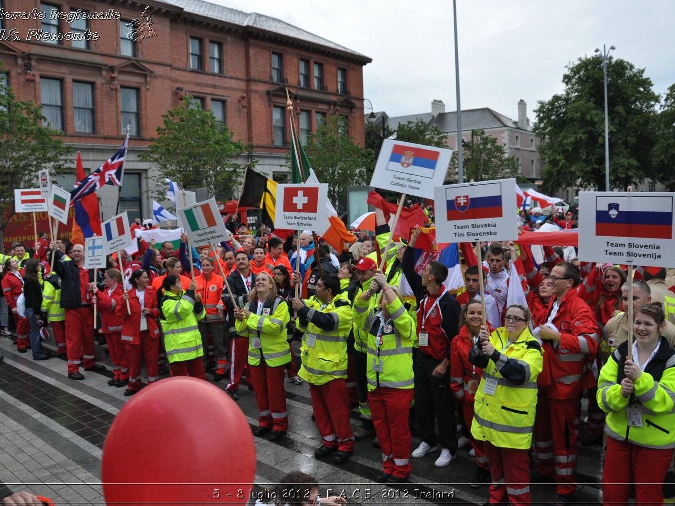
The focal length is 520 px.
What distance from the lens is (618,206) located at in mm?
4041

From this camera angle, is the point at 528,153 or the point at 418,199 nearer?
the point at 418,199

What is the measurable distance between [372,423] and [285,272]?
8.41 ft

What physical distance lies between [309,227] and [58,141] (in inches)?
739

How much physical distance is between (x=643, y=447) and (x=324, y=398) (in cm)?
312

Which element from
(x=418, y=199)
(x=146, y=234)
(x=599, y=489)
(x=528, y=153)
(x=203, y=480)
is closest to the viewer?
(x=203, y=480)

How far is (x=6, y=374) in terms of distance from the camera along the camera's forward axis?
947 cm

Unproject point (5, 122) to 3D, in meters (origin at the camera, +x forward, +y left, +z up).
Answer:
(18.71, 11.98, 4.73)

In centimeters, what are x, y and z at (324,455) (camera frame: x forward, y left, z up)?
(580, 15, -226)

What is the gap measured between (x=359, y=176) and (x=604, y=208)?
29.0 metres

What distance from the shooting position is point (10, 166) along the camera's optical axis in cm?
1927

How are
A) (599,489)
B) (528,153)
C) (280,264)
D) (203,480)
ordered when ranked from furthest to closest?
(528,153) → (280,264) → (599,489) → (203,480)

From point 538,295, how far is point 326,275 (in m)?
2.66

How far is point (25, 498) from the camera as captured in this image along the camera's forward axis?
1.82m

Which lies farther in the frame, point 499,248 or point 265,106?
point 265,106

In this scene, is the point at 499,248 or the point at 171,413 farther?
the point at 499,248

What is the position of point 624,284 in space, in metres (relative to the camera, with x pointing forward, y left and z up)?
(5.59, -3.07, -0.34)

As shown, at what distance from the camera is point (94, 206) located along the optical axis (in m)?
11.3

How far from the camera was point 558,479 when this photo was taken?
4.84 metres

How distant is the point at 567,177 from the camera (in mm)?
47408

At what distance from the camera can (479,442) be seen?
5.13m

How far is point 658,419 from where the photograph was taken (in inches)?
149

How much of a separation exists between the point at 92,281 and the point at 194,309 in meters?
3.68
